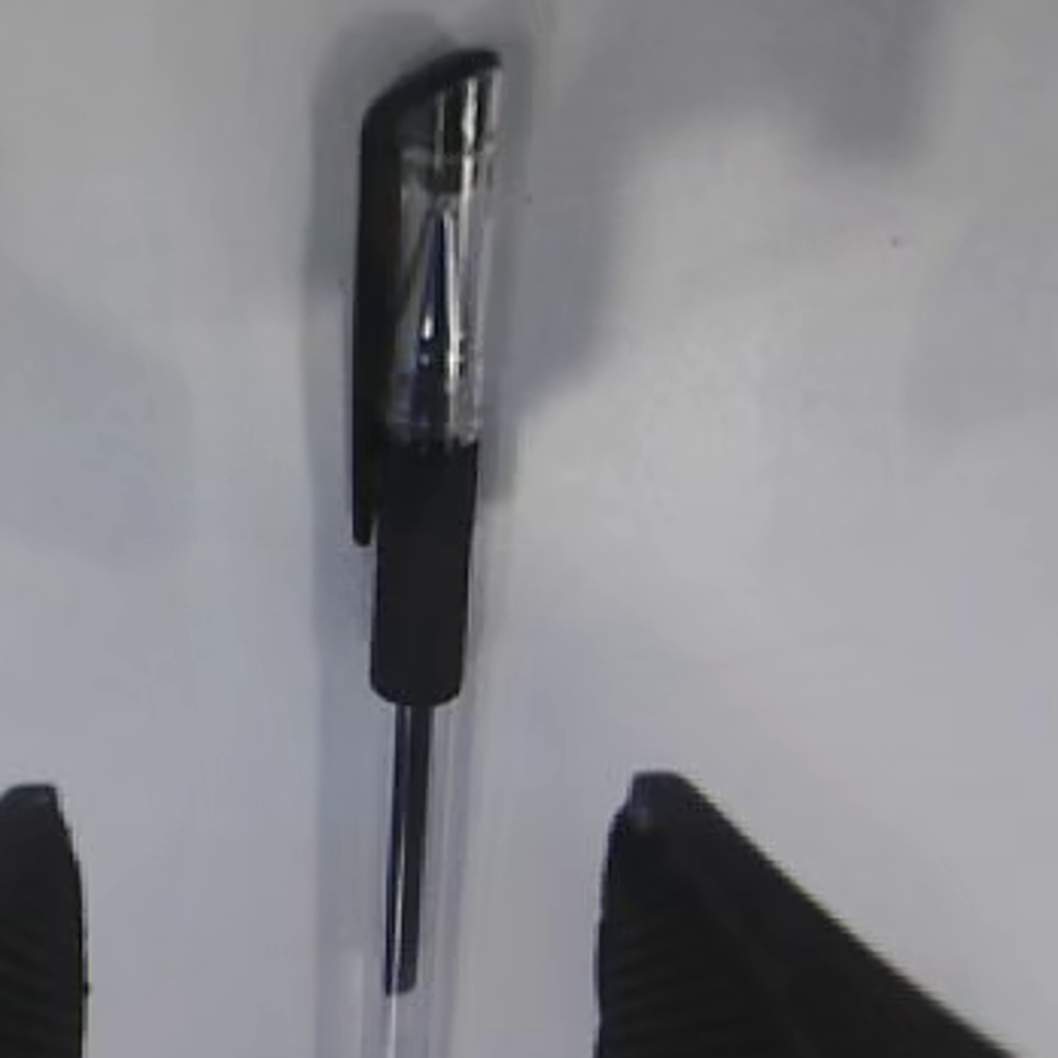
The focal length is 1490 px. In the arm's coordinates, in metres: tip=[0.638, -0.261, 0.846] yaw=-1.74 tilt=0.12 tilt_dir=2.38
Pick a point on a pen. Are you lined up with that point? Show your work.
Pen: pixel (430, 141)
Going straight down, the gripper lands at: (350, 533)
Error right in the image ≈ 0.007 m
Error up in the image ≈ 0.043 m
Image right, in the arm's axes = (cos(yaw), sin(yaw)) = (cos(-1.74), sin(-1.74)) = (-0.168, -0.986)
Image up, in the arm's axes = (-sin(yaw), cos(yaw)) = (0.986, -0.168)
Move = error right · image right + error up · image up = 0.007 · (-0.168, -0.986) + 0.043 · (0.986, -0.168) = (0.041, -0.014) m
Target = tip + move = (0.638, -0.261) + (0.041, -0.014) = (0.679, -0.275) m
Distance to move = √(0.041² + (-0.014)²) = 0.043 m
Lined up (within 0.02 m)? 0.043 ≥ 0.02, so no
